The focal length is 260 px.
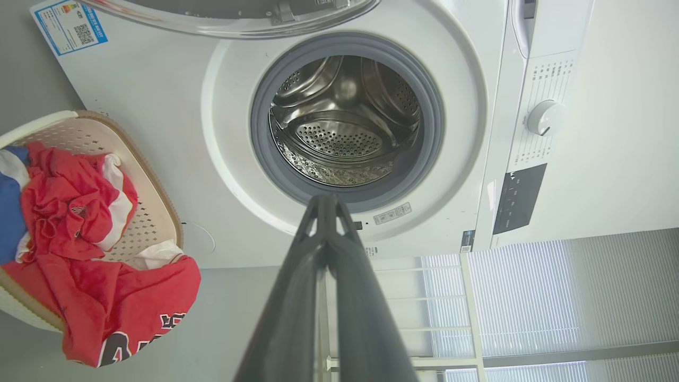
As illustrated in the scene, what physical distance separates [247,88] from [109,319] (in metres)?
0.386

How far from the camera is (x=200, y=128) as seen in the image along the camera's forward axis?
460 millimetres

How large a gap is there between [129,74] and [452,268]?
197.0 cm

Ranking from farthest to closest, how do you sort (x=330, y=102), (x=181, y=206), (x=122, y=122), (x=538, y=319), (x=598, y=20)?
(x=538, y=319) > (x=330, y=102) > (x=181, y=206) > (x=122, y=122) > (x=598, y=20)

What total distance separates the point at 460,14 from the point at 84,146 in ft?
1.964

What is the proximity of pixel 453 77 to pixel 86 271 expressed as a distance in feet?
1.997

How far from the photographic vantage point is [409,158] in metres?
0.509

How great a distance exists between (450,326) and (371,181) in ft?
5.407

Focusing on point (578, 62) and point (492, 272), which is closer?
point (578, 62)

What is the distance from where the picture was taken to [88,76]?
42.2 centimetres

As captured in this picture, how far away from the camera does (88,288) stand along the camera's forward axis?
33.8 cm

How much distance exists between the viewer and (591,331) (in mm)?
1534

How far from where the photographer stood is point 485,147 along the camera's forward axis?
0.451 metres

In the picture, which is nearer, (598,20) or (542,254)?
(598,20)

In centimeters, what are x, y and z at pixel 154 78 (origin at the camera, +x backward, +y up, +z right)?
(-41.7, 17.3, -29.7)

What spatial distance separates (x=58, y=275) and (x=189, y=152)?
260 millimetres

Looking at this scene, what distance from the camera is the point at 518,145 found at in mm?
451

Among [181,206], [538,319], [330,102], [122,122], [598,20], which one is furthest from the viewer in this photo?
[538,319]

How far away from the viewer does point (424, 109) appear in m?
0.444

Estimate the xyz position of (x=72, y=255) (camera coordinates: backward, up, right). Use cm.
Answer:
(-34.8, -10.0, -36.8)

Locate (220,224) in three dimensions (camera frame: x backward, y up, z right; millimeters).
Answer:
(-585, -91, -261)

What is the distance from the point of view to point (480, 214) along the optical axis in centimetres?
52.9

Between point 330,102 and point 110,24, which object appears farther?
point 330,102
